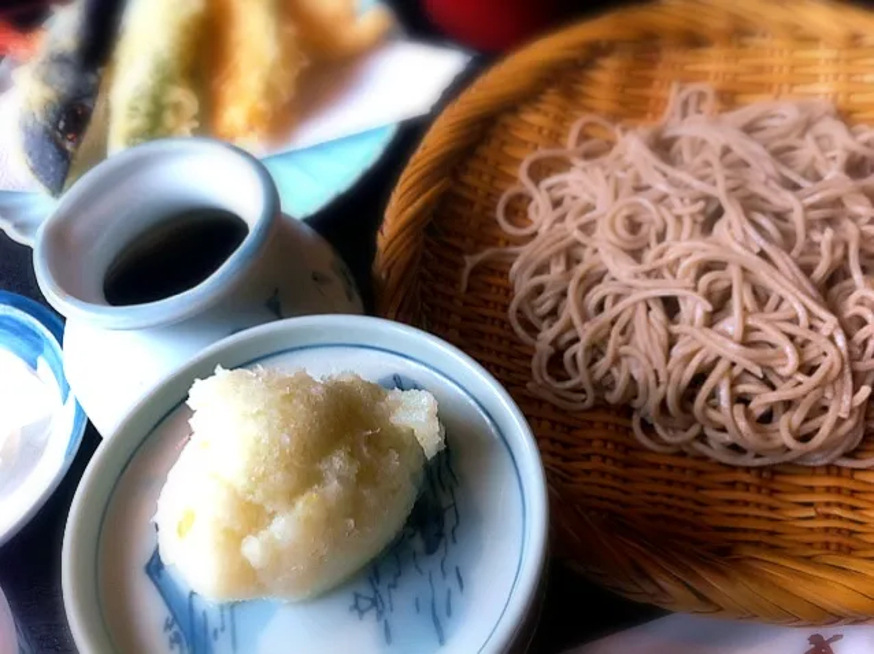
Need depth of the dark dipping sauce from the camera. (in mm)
395
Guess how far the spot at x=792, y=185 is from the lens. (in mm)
475
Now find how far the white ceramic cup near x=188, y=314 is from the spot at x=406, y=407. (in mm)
65
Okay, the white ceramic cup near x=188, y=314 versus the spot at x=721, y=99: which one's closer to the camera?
white ceramic cup near x=188, y=314
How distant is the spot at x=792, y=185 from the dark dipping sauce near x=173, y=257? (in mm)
216
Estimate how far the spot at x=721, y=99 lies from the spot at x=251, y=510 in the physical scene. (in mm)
265
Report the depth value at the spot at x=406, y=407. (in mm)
338
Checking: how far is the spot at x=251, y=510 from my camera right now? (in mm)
316
